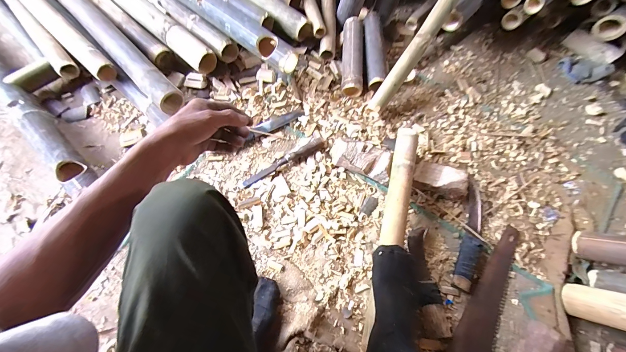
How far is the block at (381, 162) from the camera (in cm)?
68.5
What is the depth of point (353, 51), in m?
0.796
